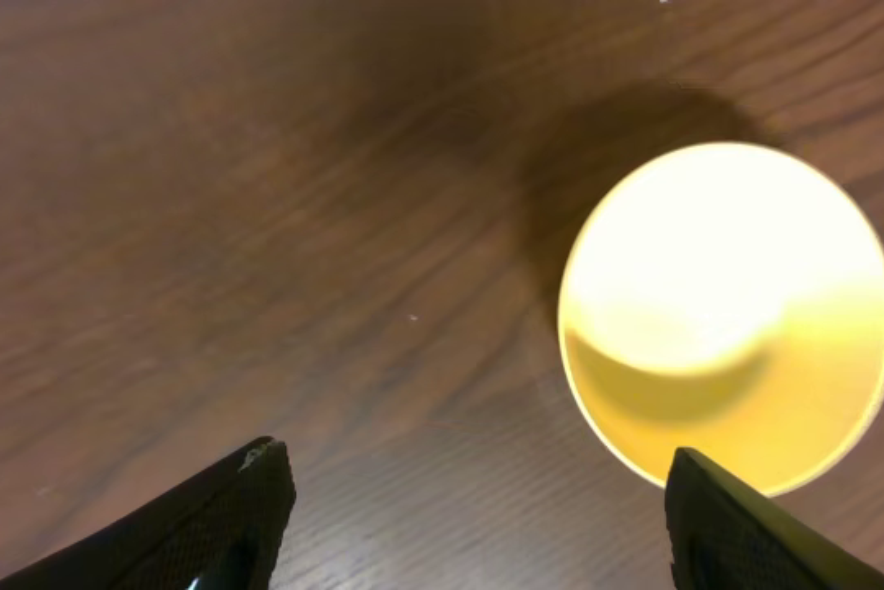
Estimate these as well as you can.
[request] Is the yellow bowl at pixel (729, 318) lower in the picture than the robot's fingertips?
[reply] no
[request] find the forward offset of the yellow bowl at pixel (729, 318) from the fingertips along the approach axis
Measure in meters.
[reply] approximately 0.128 meters
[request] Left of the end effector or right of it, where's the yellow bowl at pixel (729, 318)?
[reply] right
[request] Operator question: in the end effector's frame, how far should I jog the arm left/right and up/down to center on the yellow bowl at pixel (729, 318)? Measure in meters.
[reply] right by 0.108 meters and down by 0.032 meters
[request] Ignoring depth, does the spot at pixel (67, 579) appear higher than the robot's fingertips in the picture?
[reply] no
